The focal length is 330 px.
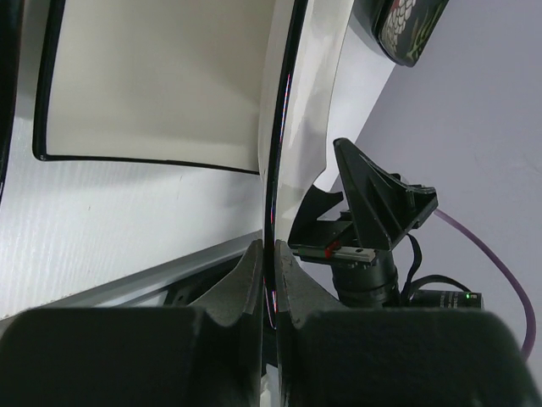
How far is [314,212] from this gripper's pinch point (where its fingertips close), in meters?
0.164

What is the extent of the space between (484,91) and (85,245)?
23.06 inches

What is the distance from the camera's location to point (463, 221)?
55.8cm

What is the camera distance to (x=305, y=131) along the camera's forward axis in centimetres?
15.2

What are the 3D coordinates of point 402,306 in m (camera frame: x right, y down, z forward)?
(0.118, 0.089, 0.300)

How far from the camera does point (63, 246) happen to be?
0.196m

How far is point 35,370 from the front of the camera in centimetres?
3.0

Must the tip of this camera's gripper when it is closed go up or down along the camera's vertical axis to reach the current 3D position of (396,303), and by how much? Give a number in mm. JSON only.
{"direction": "down", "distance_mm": 67}

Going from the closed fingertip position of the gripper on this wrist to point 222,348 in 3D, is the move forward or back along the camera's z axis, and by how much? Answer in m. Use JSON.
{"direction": "back", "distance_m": 0.103}

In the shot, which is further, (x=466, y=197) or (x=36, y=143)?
(x=466, y=197)

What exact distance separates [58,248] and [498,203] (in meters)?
0.595

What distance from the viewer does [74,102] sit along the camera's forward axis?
144 millimetres

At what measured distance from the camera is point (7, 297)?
185mm

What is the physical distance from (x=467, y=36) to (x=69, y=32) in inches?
23.04

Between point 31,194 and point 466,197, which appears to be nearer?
point 31,194

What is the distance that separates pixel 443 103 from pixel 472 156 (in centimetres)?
9.9

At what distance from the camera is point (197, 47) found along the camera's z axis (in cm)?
18.6

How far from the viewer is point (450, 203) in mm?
564

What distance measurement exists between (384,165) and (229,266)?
366 millimetres

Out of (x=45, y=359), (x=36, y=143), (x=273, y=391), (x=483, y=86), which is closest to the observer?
(x=45, y=359)

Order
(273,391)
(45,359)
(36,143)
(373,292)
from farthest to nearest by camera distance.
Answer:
(273,391)
(373,292)
(36,143)
(45,359)

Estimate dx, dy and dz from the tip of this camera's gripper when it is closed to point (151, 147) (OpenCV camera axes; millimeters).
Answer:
(-72, -54, 51)

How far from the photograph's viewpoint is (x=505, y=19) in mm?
494

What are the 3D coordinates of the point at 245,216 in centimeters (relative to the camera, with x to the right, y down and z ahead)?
(-3.1, 0.9, 37.2)

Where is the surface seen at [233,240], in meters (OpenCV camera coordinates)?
(-0.046, 0.037, 0.387)

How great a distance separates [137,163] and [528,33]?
1.914 feet
